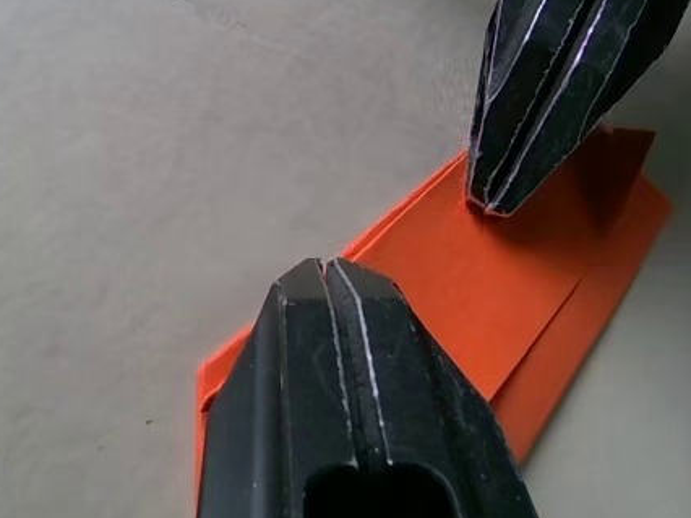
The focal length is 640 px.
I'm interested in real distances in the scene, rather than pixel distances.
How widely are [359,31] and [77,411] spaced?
0.103 m

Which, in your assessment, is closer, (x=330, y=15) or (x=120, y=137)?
(x=120, y=137)

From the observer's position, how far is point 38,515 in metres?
0.080

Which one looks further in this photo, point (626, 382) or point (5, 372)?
point (626, 382)

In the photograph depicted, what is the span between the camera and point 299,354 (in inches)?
2.70

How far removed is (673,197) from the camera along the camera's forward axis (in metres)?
0.150

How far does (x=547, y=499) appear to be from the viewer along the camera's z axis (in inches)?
4.27

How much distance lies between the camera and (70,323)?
3.67 inches

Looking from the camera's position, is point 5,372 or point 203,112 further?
point 203,112

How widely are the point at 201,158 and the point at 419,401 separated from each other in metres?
0.069

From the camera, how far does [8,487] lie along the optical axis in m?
0.081

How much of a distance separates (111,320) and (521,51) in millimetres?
82

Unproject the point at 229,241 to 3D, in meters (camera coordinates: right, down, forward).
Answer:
(-0.020, -0.003, 0.110)

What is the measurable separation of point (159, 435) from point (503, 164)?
76 mm

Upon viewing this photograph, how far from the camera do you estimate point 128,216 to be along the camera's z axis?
10.5cm

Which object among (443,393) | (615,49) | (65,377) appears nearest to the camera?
(443,393)

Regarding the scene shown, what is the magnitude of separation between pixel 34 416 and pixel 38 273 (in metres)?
0.022

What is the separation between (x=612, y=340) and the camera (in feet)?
0.414

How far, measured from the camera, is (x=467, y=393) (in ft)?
0.228

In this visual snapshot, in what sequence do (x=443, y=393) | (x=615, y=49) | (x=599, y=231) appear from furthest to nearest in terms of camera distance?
(x=599, y=231)
(x=615, y=49)
(x=443, y=393)

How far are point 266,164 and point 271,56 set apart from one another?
1.13 inches

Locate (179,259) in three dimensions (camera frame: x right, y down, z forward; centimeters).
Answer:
(-2.8, 0.0, 10.5)

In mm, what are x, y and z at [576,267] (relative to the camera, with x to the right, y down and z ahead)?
(44, 1, 128)
